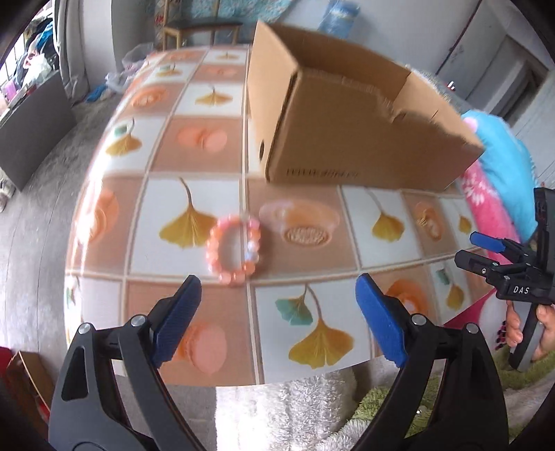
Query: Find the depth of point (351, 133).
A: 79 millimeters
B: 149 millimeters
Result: B
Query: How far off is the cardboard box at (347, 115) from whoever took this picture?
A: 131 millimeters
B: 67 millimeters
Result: A
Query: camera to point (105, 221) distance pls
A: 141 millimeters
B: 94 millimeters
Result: A
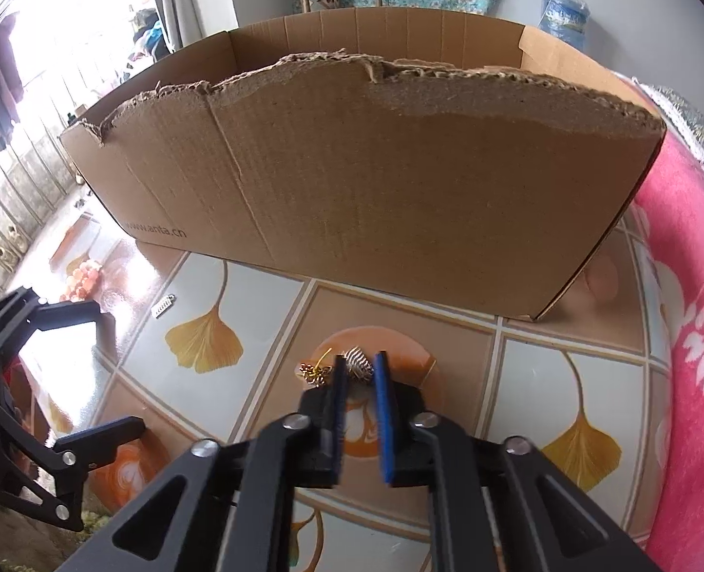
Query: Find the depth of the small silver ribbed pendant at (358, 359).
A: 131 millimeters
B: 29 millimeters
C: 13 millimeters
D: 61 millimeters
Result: A
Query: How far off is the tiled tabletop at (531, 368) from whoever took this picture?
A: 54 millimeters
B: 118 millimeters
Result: B
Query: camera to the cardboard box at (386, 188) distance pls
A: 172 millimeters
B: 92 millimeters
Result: B
